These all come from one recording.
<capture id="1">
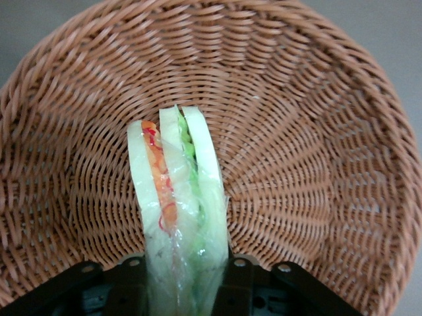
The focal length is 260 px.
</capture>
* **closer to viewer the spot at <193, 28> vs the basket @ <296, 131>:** spot at <193, 28>
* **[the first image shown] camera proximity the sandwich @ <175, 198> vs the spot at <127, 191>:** sandwich @ <175, 198>
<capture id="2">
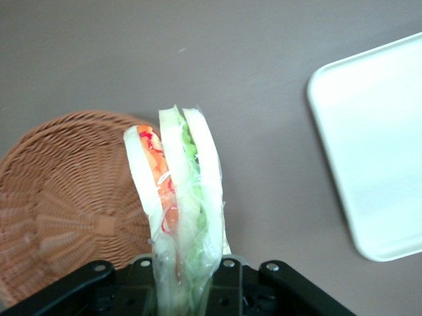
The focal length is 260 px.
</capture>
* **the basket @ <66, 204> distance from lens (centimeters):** 35
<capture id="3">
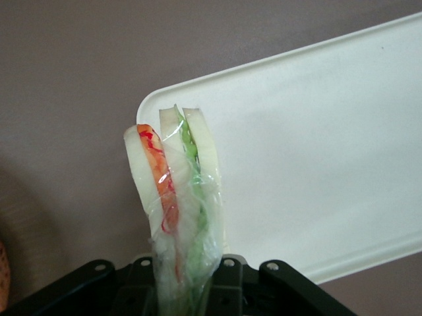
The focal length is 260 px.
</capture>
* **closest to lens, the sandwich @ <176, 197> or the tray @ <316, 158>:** sandwich
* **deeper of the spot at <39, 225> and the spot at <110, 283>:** spot at <39, 225>
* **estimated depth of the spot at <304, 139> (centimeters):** 29
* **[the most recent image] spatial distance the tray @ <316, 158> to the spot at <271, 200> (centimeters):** 7
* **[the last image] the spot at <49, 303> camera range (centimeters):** 9
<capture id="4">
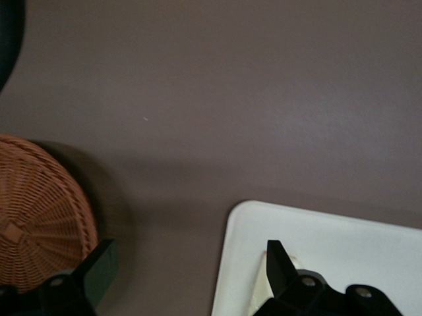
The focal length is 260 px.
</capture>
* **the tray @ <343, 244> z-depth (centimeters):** 35
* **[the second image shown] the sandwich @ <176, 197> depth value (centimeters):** 13
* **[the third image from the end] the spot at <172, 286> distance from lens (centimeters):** 11
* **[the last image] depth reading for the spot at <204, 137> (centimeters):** 35
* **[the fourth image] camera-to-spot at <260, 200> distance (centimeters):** 35
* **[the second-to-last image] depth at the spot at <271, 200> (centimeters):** 30
